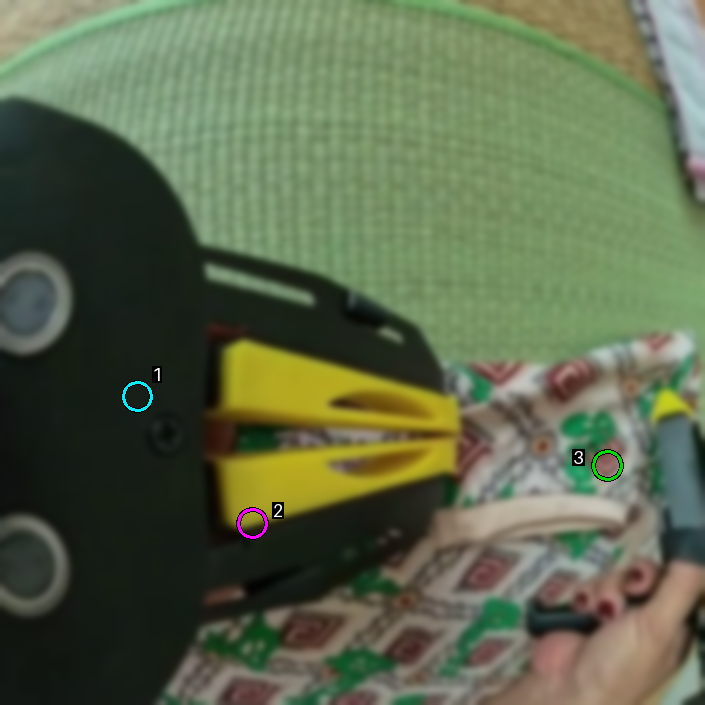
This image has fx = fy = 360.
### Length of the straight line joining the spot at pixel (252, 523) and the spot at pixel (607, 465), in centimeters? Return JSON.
{"result_cm": 26.2}

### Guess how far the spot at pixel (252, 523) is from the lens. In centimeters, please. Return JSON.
{"result_cm": 6.6}

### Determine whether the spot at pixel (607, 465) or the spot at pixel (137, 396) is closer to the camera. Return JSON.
{"result": "spot at pixel (137, 396)"}

